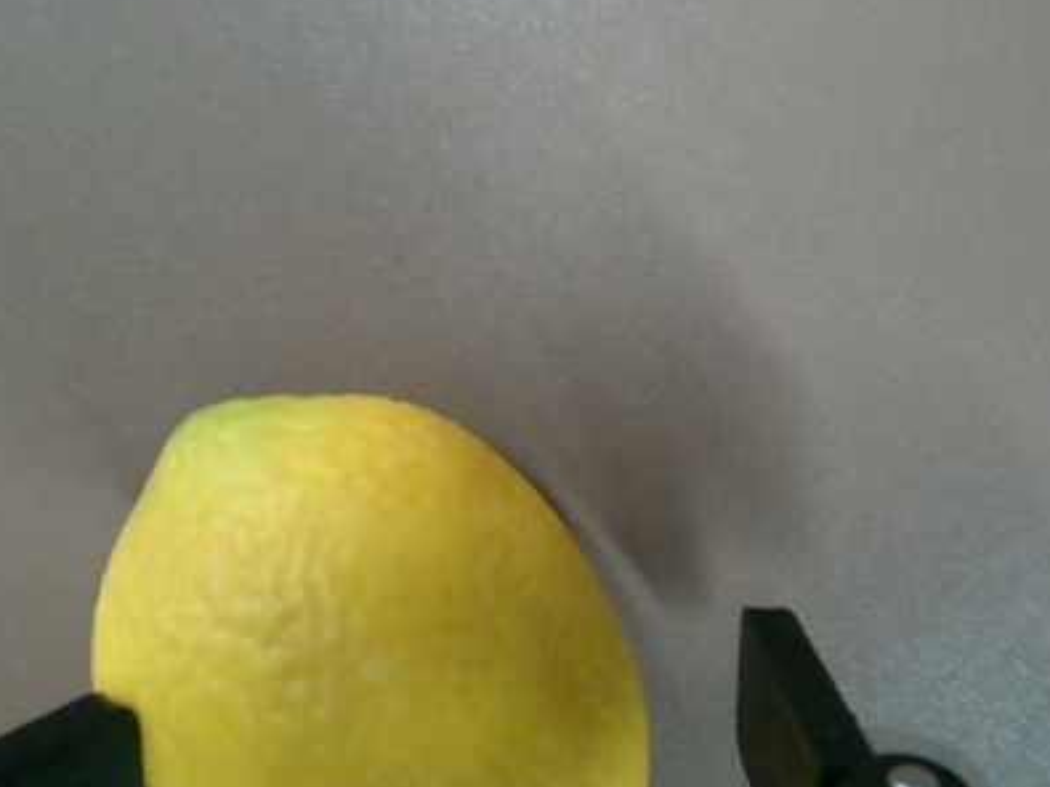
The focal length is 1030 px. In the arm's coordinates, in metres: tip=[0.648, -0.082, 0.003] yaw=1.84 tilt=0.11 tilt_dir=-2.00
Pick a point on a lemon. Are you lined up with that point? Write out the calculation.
Lemon: at (376, 642)
Going straight down, the gripper lands at: (438, 656)
Gap right in the image ≈ -0.002 m
Gap up in the image ≈ 0.017 m
Image right, in the arm's axes = (cos(yaw), sin(yaw)) = (cos(1.84), sin(1.84)) = (-0.266, 0.964)
Image up, in the arm's axes = (-sin(yaw), cos(yaw)) = (-0.964, -0.266)
Move = gap right × image right + gap up × image up = -0.002 × (-0.266, 0.964) + 0.017 × (-0.964, -0.266) = (-0.016, -0.006) m
Goal = tip + move = (0.648, -0.082) + (-0.016, -0.006) = (0.632, -0.088) m
Distance to move = √((-0.016)² + (-0.006)²) = 0.017 m
Lined up (within 0.02 m)? 0.017 < 0.02, so yes
